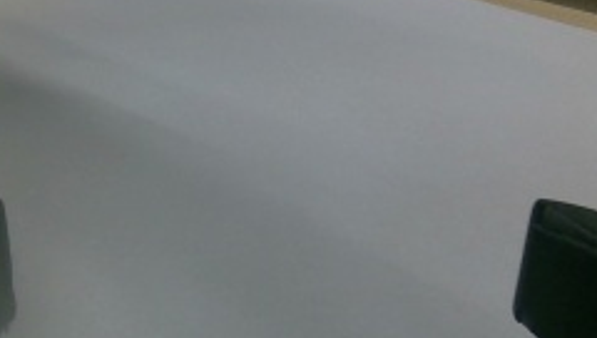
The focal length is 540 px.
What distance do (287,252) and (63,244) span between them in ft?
0.26

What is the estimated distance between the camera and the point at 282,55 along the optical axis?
32.3 centimetres

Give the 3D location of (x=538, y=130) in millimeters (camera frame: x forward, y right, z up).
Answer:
(282, 114, 18)

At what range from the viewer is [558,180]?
0.823 feet

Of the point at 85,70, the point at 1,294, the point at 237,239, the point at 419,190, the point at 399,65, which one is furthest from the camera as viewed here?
the point at 399,65

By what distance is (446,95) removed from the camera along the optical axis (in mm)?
303

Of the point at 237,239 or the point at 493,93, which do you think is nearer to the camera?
the point at 237,239

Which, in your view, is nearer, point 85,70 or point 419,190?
point 419,190

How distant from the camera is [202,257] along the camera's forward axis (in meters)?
0.19

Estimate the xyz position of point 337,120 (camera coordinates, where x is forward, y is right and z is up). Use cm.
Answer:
(27.0, 1.8, 2.3)

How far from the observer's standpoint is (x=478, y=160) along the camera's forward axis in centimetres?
25.7

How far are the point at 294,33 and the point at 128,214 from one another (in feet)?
0.63

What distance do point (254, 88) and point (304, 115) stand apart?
3.6cm

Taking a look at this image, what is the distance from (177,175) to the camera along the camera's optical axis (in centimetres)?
22.3

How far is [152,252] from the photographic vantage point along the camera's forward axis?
0.611 ft

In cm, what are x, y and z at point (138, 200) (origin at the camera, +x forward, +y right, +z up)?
(20.7, -6.3, -1.2)

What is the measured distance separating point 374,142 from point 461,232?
0.205ft

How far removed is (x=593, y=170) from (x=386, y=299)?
0.13 meters

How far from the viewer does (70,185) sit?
0.21 metres

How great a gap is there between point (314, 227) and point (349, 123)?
7.9cm

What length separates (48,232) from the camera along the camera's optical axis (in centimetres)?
18.7

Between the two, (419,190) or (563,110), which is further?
(563,110)

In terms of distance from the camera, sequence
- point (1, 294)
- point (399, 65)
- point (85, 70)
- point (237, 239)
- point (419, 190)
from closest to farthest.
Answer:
point (1, 294)
point (237, 239)
point (419, 190)
point (85, 70)
point (399, 65)
